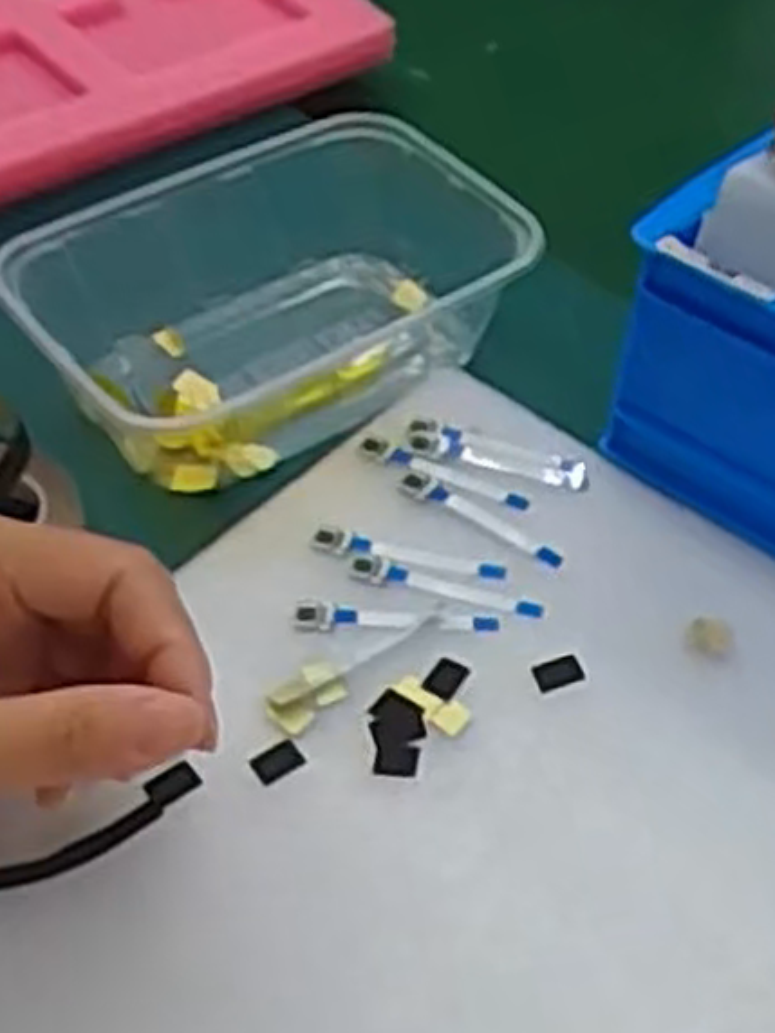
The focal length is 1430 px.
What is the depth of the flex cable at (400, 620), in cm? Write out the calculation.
Endpoints: (293, 616), (497, 618)
Real size ≈ 6.0 cm
Apparent size = √((497 − 293)² + (618 − 616)²) = 204 px
Distance from the camera = focal length × real size / apparent size = 1430 × 6.0 / 204 = 42.1 cm
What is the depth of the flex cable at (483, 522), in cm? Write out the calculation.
Endpoints: (402, 477), (564, 561)
Real size ≈ 5.8 cm
Apparent size = √((564 − 402)² + (561 − 477)²) = 182 px
Distance from the camera = focal length × real size / apparent size = 1430 × 5.8 / 182 = 45.6 cm
